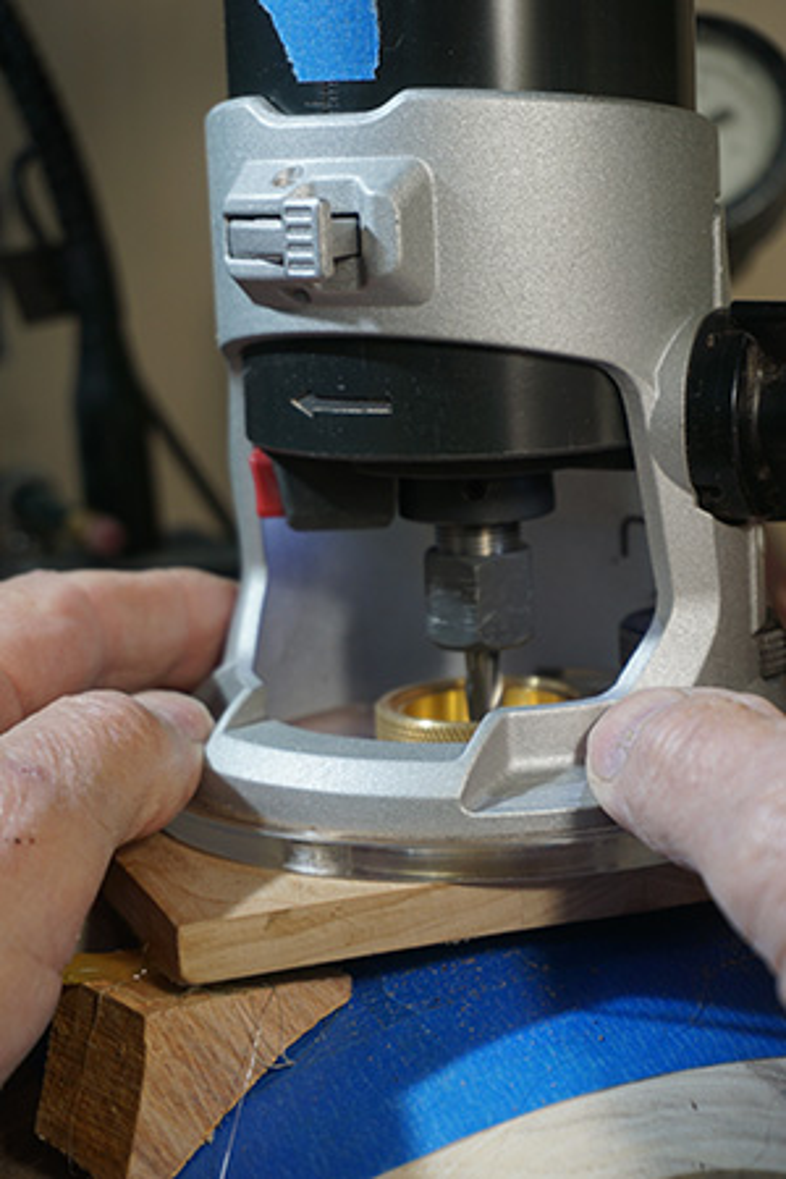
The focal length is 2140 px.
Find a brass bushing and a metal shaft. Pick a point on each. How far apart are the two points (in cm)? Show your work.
Brass bushing: pixel (451, 708), depth: about 37.6 cm
Metal shaft: pixel (483, 682), depth: about 35.9 cm
Difference across the image: about 0.7 cm
Depth difference = 37.6 - 35.9 = 1.7 cm
Total distance = sqrt(difference across the image^2 + depth difference^2) = sqrt(0.7^2 + 1.7^2) = 1.8 cm
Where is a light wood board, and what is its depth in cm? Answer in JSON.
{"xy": [341, 915], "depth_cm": 30.6}
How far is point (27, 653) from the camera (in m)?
0.350
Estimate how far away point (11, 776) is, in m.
0.292
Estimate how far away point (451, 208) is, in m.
0.308
